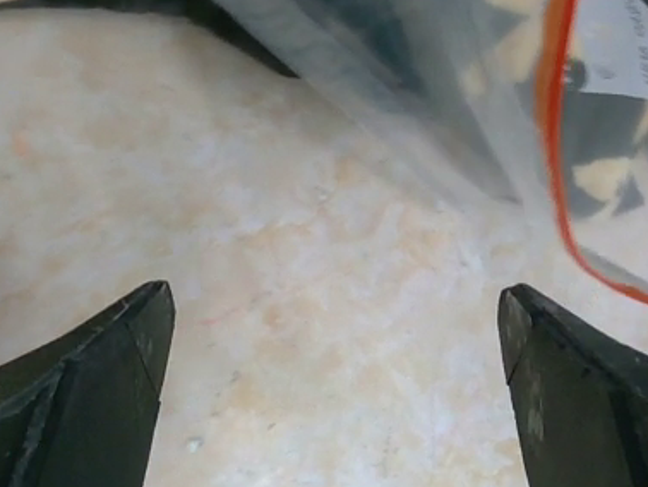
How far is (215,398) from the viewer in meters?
0.386

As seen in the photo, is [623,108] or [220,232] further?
[623,108]

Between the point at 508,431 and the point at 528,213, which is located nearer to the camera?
the point at 508,431

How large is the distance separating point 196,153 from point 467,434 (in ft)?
0.881

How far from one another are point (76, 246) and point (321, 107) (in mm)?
186

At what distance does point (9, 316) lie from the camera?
338mm

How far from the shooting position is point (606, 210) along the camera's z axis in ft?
1.839

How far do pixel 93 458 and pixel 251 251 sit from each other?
12.11 inches

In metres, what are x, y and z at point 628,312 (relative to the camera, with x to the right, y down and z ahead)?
(0.268, 0.061, 0.587)

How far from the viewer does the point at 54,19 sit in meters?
0.369

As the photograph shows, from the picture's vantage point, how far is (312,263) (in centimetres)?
43.2

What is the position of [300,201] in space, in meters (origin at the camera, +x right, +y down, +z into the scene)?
(-0.015, -0.027, 0.434)

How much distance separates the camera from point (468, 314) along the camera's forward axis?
49.2cm

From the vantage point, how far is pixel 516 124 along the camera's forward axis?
45.4cm

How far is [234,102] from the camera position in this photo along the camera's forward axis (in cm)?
41.9

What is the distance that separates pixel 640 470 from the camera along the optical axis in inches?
3.19

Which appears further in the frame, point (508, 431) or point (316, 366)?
point (508, 431)

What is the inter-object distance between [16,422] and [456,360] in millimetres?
425

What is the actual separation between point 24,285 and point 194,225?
0.321 feet

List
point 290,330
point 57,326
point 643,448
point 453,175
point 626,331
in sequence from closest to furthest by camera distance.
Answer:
point 643,448 → point 57,326 → point 290,330 → point 453,175 → point 626,331

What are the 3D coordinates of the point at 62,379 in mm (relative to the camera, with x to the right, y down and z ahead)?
(-37, 19, 94)

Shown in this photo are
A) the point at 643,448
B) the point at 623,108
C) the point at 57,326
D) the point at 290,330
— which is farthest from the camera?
the point at 623,108

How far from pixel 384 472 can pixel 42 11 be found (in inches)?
13.59
